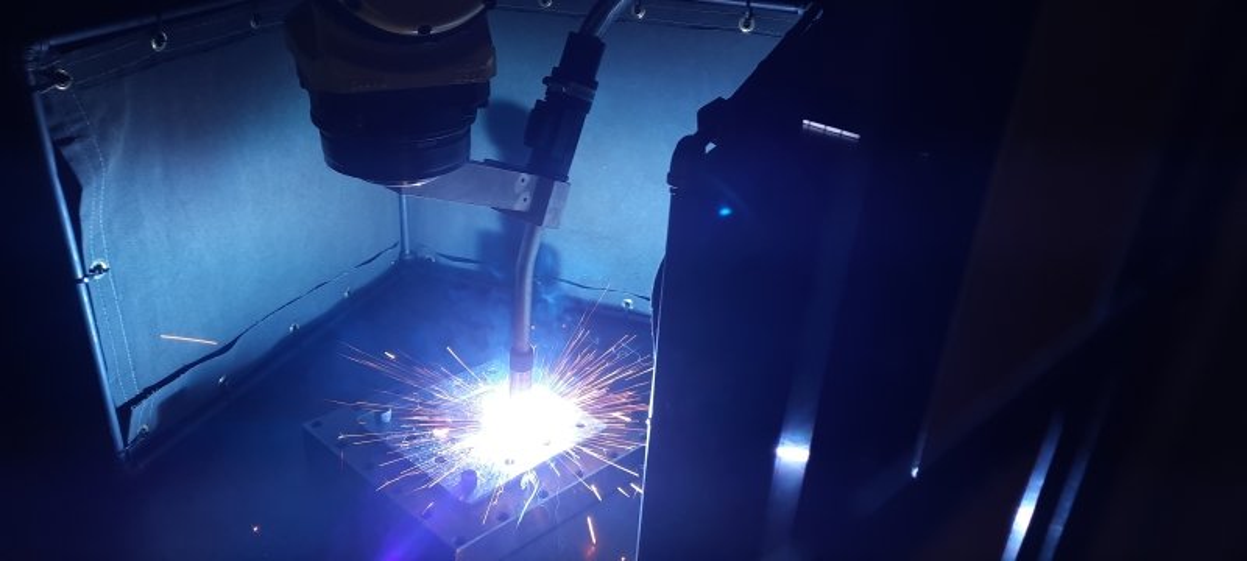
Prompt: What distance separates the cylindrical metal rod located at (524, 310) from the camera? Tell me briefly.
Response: Close to 153cm.

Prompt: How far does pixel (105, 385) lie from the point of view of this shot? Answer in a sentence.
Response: It's about 151cm away.

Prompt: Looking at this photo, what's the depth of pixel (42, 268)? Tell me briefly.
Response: Close to 143cm.

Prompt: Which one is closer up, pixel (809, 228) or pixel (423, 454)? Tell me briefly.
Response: Pixel (809, 228), by the look of it.

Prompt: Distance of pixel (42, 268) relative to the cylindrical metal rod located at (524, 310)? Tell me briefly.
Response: Straight line: 56cm.

